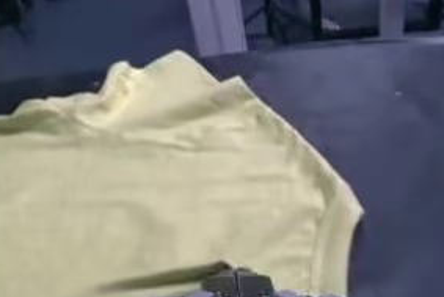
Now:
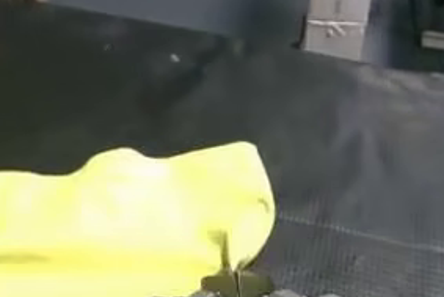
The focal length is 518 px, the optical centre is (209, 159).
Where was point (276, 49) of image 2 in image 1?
[159, 59]
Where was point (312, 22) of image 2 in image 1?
hidden
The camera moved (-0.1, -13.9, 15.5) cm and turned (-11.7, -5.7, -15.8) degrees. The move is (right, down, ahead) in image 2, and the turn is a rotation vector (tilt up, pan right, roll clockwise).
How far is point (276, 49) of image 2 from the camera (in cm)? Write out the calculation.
Same point in image 1: (159, 59)
Lens distortion: small
Without the rotation = (159, 59) rotated by (11.7, 5.7, 15.8) degrees = (255, -59)
Disparity in y = -59 - 49 = -108 px
Pixels from centre = -59 - 159 = -218 px
Depth = (focal length × move down - pixels from centre × move ahead) / disparity = (518 × (-13.9) - (-218) × 15.5) / (-108) = (-7200.2 - (-3379)) / (-108) = -3821.2 / (-108) = 35.4 cm
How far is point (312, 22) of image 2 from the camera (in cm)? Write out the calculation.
Same point in image 1: hidden, so can't triangulate
Depth by eye ≈ 102.0 cm
